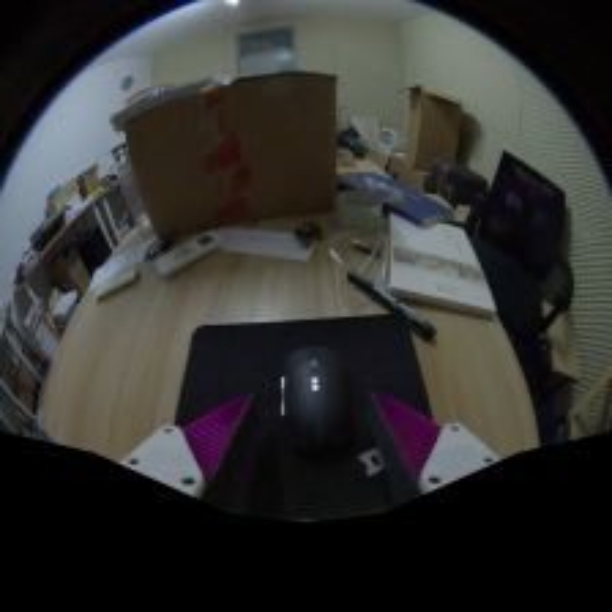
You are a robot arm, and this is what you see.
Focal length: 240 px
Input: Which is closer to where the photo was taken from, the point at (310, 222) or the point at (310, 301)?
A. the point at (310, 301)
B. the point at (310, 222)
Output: A
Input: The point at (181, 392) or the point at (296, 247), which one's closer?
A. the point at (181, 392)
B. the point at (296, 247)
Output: A
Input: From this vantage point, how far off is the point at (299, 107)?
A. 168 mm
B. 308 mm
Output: B
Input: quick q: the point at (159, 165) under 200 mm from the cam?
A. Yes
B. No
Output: B
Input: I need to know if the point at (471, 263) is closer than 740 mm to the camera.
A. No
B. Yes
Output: B
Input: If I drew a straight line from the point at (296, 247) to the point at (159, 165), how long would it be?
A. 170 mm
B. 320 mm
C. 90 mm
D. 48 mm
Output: B
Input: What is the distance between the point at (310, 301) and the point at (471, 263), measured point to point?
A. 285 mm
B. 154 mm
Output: A
